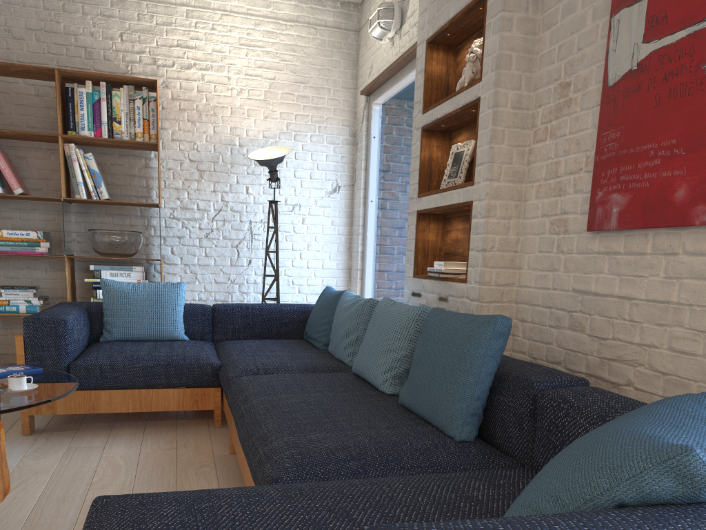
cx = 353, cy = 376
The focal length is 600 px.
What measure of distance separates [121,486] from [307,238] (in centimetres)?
315

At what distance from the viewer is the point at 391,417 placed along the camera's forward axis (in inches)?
84.7

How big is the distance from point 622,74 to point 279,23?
363cm

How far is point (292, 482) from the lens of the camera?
1.66 metres

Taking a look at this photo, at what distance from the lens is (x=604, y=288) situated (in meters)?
2.15

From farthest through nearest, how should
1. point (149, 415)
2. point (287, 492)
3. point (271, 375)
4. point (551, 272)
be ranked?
point (149, 415)
point (271, 375)
point (551, 272)
point (287, 492)

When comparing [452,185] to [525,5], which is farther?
[452,185]

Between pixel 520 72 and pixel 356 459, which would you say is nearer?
pixel 356 459

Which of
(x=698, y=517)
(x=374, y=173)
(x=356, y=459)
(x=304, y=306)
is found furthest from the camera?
(x=374, y=173)

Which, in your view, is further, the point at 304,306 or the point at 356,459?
the point at 304,306

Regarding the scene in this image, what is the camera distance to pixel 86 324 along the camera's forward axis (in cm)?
366

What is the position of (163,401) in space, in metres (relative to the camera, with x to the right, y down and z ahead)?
(-1.05, 0.13, 3.35)

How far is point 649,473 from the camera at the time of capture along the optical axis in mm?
907

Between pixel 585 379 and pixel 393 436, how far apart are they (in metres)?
0.62

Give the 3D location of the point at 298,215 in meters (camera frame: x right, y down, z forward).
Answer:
(-0.47, -1.37, 5.11)

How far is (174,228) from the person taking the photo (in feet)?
16.0

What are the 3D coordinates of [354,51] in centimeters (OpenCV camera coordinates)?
(1, -270, 498)

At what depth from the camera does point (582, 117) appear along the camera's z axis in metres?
2.25

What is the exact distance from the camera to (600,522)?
2.68 ft

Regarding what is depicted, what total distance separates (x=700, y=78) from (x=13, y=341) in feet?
15.6

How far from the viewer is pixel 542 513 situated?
3.36 feet

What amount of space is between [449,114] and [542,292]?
1081 millimetres

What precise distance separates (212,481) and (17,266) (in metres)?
3.06
